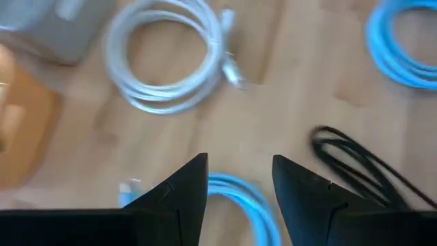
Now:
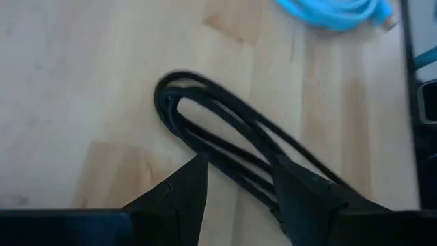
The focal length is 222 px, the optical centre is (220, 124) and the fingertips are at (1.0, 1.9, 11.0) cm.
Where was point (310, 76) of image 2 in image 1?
[412, 123]
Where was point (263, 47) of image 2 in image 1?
[374, 108]
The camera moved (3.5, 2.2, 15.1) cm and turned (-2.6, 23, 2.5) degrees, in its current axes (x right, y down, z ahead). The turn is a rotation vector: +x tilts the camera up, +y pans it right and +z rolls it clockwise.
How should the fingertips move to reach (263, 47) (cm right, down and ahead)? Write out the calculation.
In image 1: (374, 108)
Lens distortion: small
Without the rotation = (374, 108) rotated by (2.6, -23, -2.5) degrees = (266, 97)
Parallax in y = 97 - 47 = 50 px
Pixels from centre = 97 - 124 = -27 px
Depth = (focal length × move down - pixels from centre × move ahead) / parallax = (222 × 2.2 - (-27) × 15.1) / 50 = (488.4 - (-407.7)) / 50 = 896.1 / 50 = 17.9 cm
Right of the camera = (x - centre x) × depth / focal length = (263 - 220) × 17.9 / 222 = 3.5 cm
Down from the camera = (y - centre y) × depth / focal length = (47 - 124) × 17.9 / 222 = -6.2 cm
From the fingertips = (right, down, depth) - fingertips = (3.5, -6.2, 17.9) - (1.0, 1.9, 11.0) = (2.5, -8.1, 6.9) cm
Would the fingertips close on that exact spot? no
